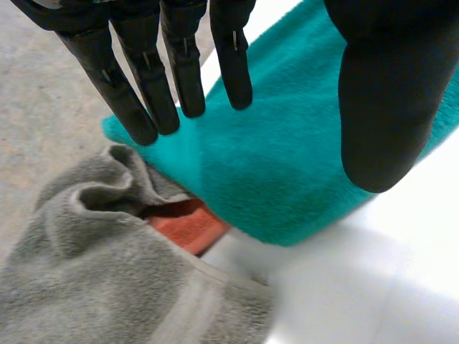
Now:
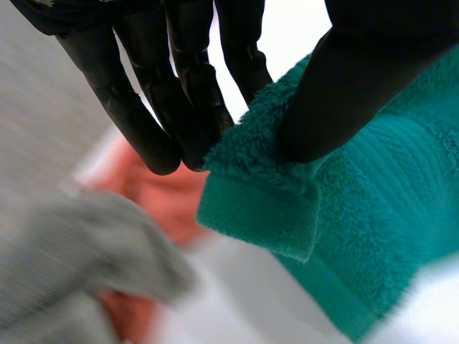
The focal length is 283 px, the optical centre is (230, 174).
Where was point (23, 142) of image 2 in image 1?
[27, 196]
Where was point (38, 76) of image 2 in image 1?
[39, 130]
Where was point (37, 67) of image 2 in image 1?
[38, 121]
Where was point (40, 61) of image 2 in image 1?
[40, 115]
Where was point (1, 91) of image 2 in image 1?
[4, 148]
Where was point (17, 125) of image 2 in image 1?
[20, 179]
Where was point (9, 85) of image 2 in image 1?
[12, 142]
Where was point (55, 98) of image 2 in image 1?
[57, 149]
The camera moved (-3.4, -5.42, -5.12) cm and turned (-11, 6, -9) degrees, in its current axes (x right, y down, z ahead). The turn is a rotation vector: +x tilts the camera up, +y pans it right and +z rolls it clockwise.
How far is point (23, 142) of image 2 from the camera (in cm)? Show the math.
Same point in image 1: (27, 196)
Lens distortion: small
Corrected for the turn = (27, 196) rotated by (11, -6, 9) degrees = (-22, 103)
Disparity in x = -22 − 23 = -45 px
Pixels from centre = -22 − 230 = -252 px
Depth = (focal length × move right − pixels from centre × move ahead) ÷ disparity = (283 × (-3.4) − (-252) × (-5.12)) ÷ (-45) = (-962.2 − 1290.24) ÷ (-45) = -2252.44 ÷ (-45) = 50.1 cm
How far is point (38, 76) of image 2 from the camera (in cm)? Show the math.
Same point in image 1: (39, 130)
Lens distortion: small
Corrected for the turn = (39, 130) rotated by (11, -6, 9) degrees = (-7, 28)
Disparity in y = 28 − 76 = -48 px
Pixels from centre = 28 − 174 = -146 px
Depth = (focal length × move down − pixels from centre × move ahead) ÷ disparity = (283 × (-5.42) − (-146) × (-5.12)) ÷ (-48) = (-1533.86 − 747.52) ÷ (-48) = -2281.38 ÷ (-48) = 47.5 cm
